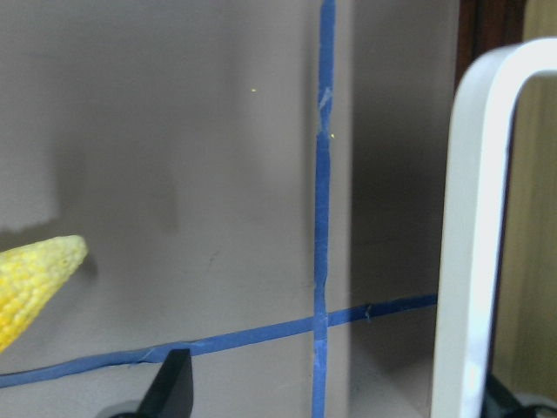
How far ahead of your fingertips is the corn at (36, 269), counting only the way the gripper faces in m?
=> Roughly 0.013m
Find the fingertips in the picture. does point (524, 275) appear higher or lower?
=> Higher
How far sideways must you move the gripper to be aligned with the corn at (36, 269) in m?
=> 0.116m left
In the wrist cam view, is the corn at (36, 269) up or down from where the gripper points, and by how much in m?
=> 0.031m up
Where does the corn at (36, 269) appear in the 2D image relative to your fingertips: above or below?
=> Above
